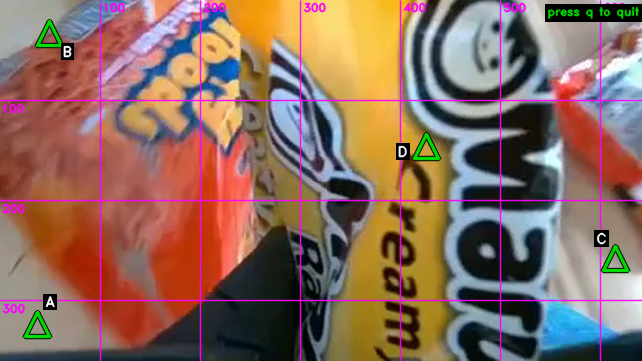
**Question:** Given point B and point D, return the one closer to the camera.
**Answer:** Point D is closest.

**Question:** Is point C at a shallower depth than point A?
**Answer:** no

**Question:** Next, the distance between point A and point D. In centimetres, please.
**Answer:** Around 18.7 cm, point to point.

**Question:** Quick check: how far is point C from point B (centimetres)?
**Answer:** That's roughly 28.6 cm.

